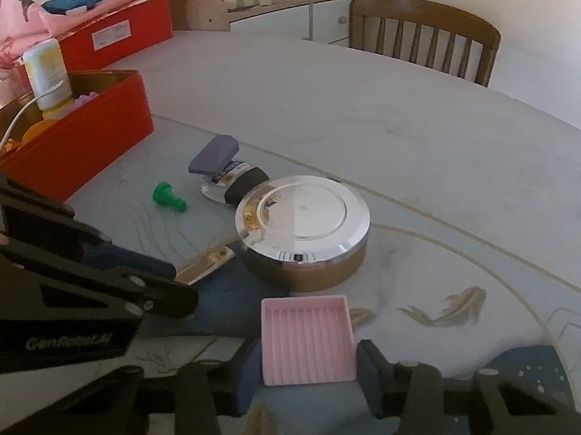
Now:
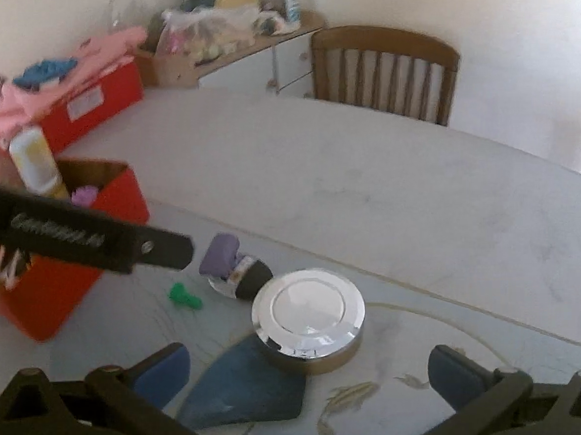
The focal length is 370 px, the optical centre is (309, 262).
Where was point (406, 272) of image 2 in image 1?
[423, 200]
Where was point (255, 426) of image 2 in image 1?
[218, 340]
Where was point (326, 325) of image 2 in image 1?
[319, 230]
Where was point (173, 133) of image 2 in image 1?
[195, 64]
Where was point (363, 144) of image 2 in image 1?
[390, 86]
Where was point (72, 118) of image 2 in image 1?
[97, 47]
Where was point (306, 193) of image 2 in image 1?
[322, 118]
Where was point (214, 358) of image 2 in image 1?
[186, 262]
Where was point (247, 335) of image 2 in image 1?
[230, 240]
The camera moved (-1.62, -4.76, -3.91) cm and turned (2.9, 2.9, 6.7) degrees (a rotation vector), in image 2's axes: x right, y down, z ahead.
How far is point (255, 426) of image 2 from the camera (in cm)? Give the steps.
Same point in image 1: (218, 340)
Lens distortion: too large to triangulate
Depth by eye ≈ 21.1 cm
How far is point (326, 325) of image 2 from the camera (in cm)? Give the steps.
Same point in image 1: (319, 230)
Lens distortion: small
With the camera's turn undone = (319, 230) rotated by (-2.9, -2.9, -6.7) degrees = (298, 249)
Parallax in y = 249 - 325 = -76 px
Pixels from centre = 249 - 262 = -13 px
Depth = (focal length · move down - pixels from centre · move ahead) / parallax = (370 · (-4.76) - (-13) · (-3.91)) / (-76) = (-1761.2 - 50.83) / (-76) = -1812.03 / (-76) = 23.8 cm
